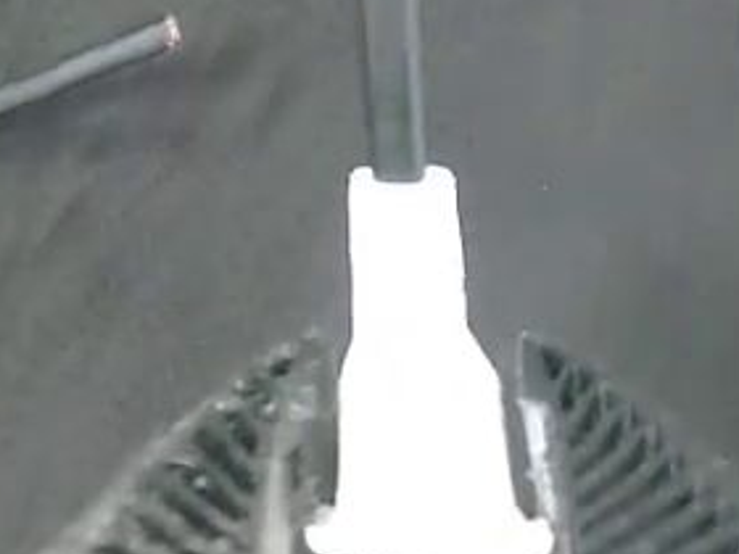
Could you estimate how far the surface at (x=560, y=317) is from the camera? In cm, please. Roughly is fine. About 25 centimeters.
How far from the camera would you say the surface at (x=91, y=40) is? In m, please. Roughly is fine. Looks like 0.23 meters.
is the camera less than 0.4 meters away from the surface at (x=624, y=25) yes
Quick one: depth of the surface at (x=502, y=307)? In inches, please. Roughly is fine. About 10 inches.
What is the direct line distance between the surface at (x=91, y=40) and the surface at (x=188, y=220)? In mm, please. 38 millimeters or so.
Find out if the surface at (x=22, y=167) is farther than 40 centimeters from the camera no
